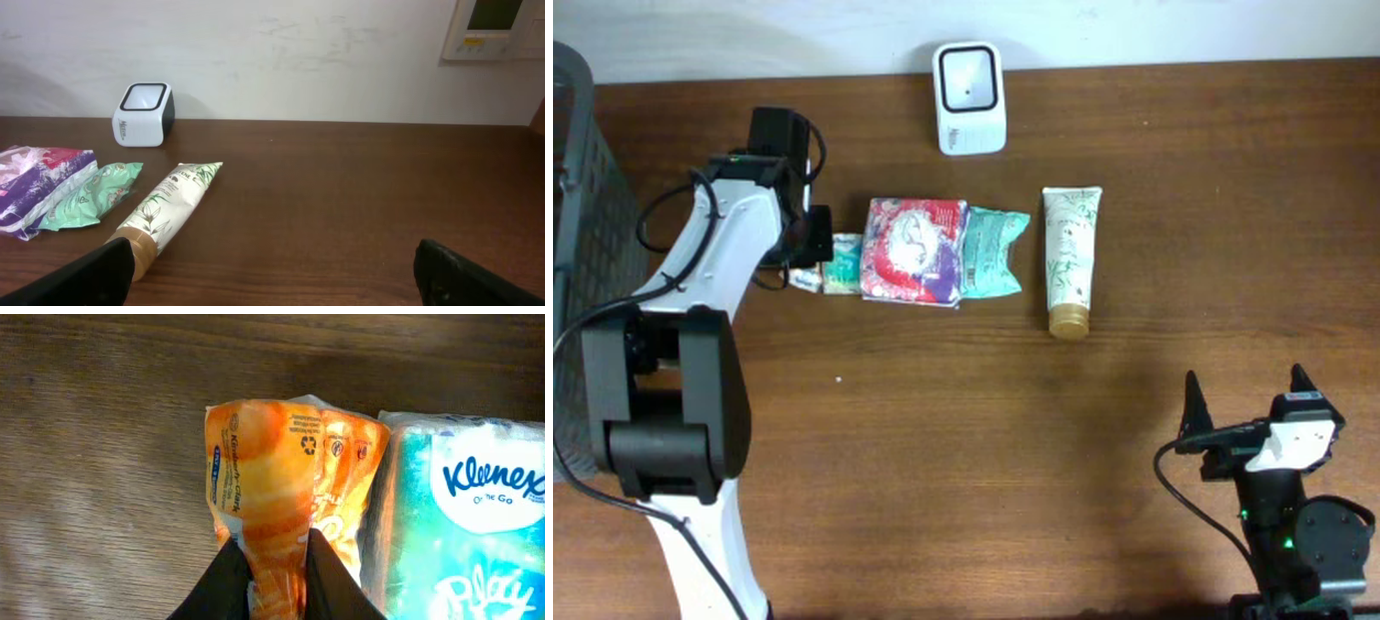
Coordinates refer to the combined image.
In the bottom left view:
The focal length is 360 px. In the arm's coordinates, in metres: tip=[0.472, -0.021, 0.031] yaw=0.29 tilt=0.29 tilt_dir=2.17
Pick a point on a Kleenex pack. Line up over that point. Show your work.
Kleenex pack: at (482, 511)
Where the gripper would land: (275, 549)
Offset right in the image ~ 0.057 m
Offset up in the image ~ 0.009 m
Image right, in the arm's axes = (cos(yaw), sin(yaw)) = (cos(0.29), sin(0.29)) = (0.958, 0.286)
Image up, in the arm's axes = (-sin(yaw), cos(yaw)) = (-0.286, 0.958)
Move = offset right * image right + offset up * image up = 0.057 * (0.958, 0.286) + 0.009 * (-0.286, 0.958) = (0.052, 0.025) m
Goal = tip + move = (0.472, -0.021) + (0.052, 0.025) = (0.524, 0.004) m
Distance to move = sqrt(0.052**2 + 0.025**2) = 0.058 m
Lined up to begin with (within 0.02 m)? 0.058 >= 0.02, so no
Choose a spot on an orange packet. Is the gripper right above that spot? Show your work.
Orange packet: at (284, 471)
Where the gripper would land: (275, 549)
Offset right in the image ~ 0.004 m
Offset up in the image ~ 0.026 m
Image right, in the arm's axes = (cos(yaw), sin(yaw)) = (cos(0.29), sin(0.29)) = (0.958, 0.286)
Image up, in the arm's axes = (-sin(yaw), cos(yaw)) = (-0.286, 0.958)
Move = offset right * image right + offset up * image up = 0.004 * (0.958, 0.286) + 0.026 * (-0.286, 0.958) = (-0.004, 0.026) m
Goal = tip + move = (0.472, -0.021) + (-0.004, 0.026) = (0.468, 0.005) m
Distance to move = sqrt((-0.004)**2 + 0.026**2) = 0.026 m
Lined up (within 0.02 m)? 0.026 >= 0.02, so no
